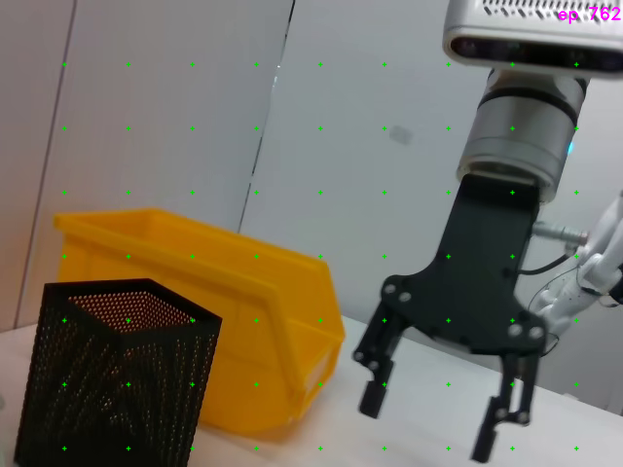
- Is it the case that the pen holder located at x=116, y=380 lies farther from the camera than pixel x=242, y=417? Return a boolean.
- False
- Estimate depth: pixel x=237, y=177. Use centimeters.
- I'd estimate 84.3 cm.
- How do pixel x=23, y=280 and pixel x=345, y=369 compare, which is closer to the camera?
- That's pixel x=23, y=280.
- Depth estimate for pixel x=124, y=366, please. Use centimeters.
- Close to 29.9 cm.
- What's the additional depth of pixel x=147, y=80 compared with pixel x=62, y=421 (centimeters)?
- Looks like 27.2 cm.
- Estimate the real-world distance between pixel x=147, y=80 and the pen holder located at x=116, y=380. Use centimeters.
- It's about 37.6 cm.
